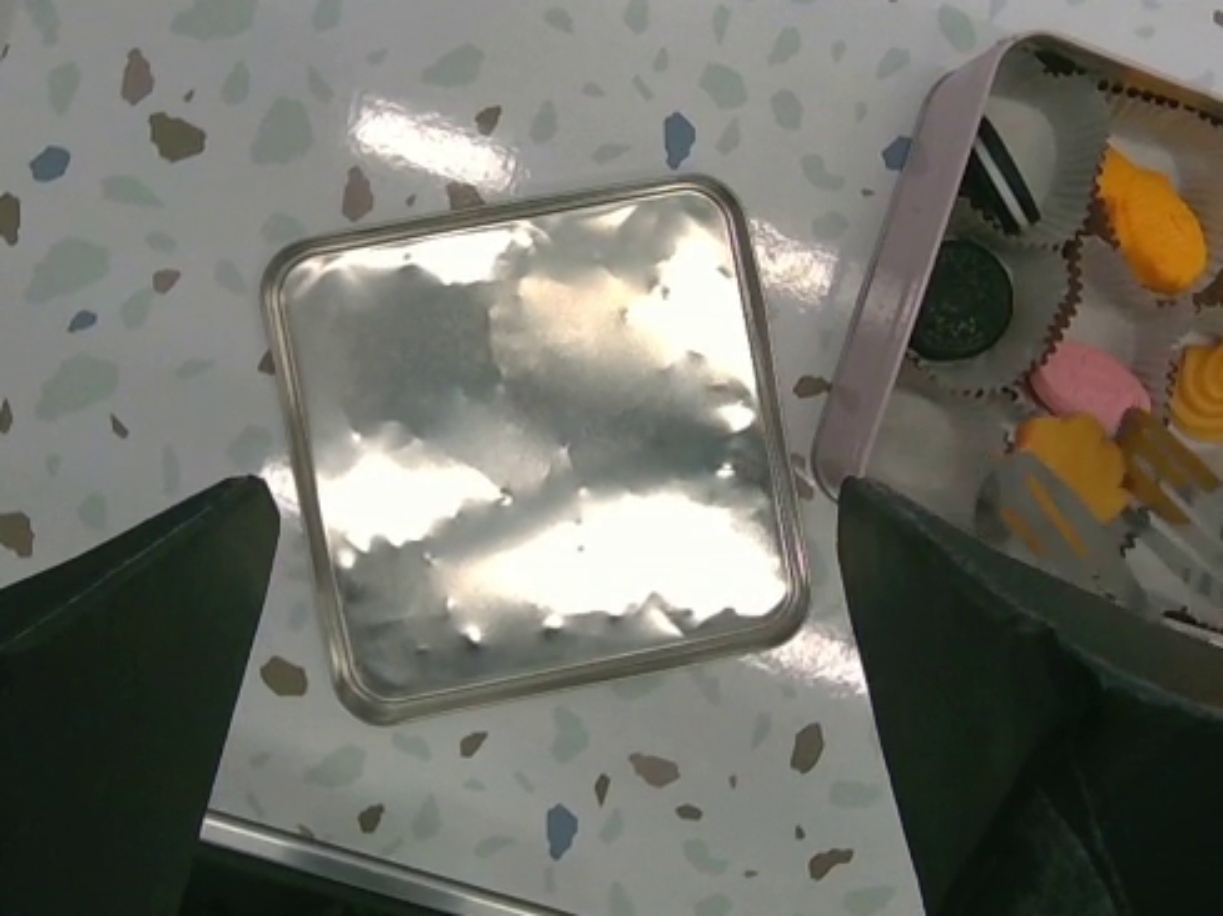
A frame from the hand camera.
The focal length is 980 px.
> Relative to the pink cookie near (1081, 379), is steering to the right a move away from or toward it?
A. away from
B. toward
B
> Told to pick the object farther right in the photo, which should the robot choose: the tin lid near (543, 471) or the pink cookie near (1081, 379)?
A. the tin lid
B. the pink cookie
B
